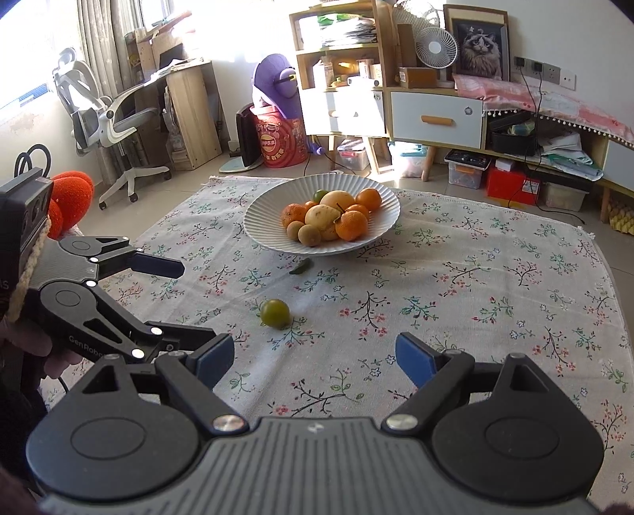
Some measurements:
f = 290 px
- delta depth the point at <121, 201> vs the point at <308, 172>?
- 26 centimeters.
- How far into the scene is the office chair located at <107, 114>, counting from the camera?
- 118 centimeters.
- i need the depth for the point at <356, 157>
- 129 centimeters.
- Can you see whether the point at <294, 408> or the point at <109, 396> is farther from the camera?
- The point at <294, 408>.
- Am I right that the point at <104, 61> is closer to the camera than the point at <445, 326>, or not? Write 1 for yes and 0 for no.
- 0
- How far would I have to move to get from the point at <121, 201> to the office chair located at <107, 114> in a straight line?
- 64 centimeters.
